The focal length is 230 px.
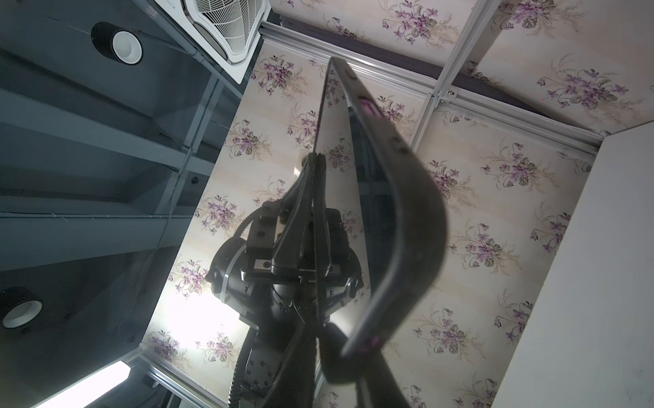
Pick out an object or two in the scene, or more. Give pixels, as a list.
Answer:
- phone case [407,219]

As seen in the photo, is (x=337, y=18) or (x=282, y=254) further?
(x=337, y=18)

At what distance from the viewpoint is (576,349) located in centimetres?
40.7

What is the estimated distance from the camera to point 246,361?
0.272 metres

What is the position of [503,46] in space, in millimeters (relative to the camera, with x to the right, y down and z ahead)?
(385, -322, 505)

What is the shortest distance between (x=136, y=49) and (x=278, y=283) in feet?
6.093

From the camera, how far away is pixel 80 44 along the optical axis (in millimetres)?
1727

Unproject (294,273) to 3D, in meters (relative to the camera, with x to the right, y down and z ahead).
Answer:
(-0.029, 0.055, 0.192)

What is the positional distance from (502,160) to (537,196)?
0.120 m

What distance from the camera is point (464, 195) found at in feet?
2.068

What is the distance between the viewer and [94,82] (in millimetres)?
1915

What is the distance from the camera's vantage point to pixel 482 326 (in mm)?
603

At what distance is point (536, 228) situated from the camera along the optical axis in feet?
1.955

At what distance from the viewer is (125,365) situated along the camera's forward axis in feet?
2.138

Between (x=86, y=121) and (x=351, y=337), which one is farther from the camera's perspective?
(x=86, y=121)

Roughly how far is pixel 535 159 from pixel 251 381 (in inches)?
30.71

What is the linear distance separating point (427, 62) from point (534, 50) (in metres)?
0.233

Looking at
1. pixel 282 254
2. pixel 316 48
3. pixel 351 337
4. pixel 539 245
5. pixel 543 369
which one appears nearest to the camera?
pixel 351 337
